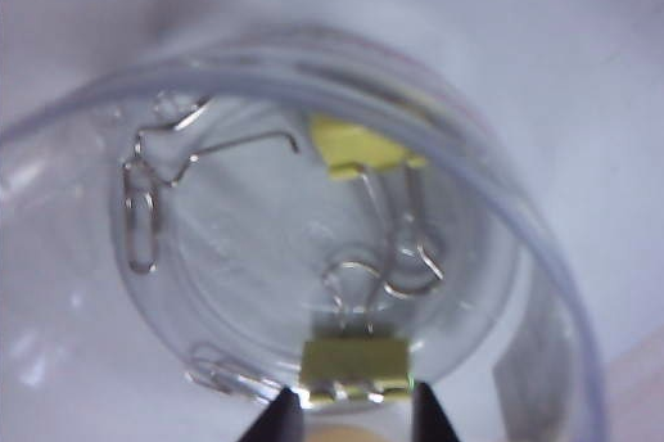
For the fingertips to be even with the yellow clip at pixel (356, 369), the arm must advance 3.5 centimeters.
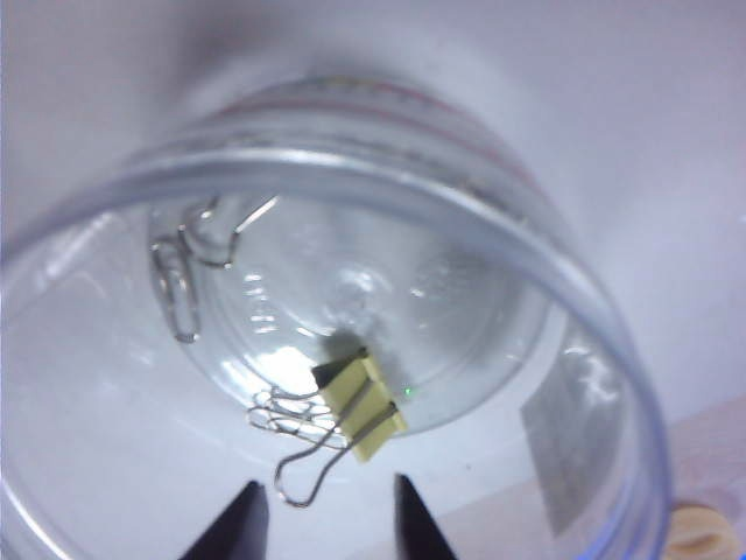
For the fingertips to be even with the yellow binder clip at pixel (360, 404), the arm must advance 4.1 centimeters.
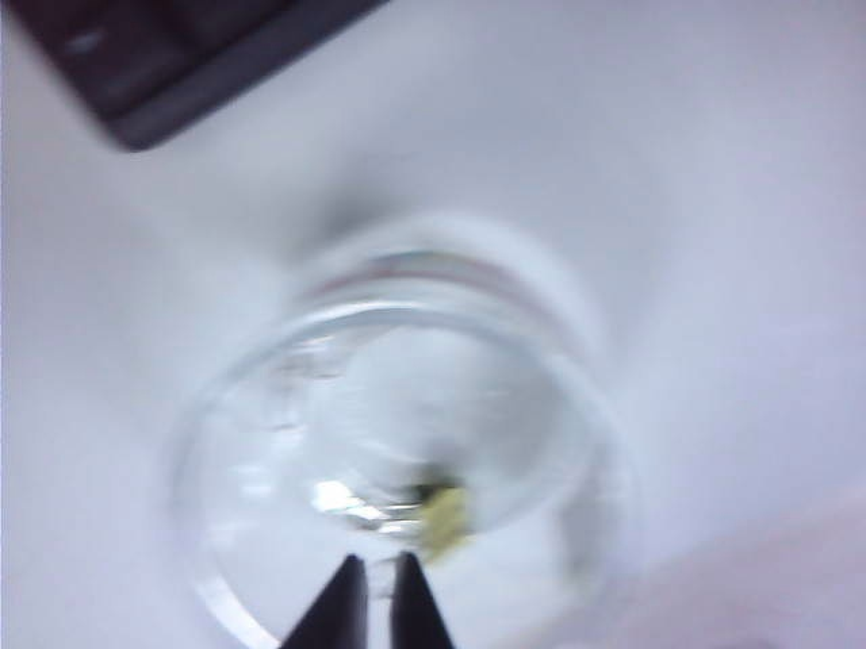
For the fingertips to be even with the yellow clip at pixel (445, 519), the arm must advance 7.9 centimeters.
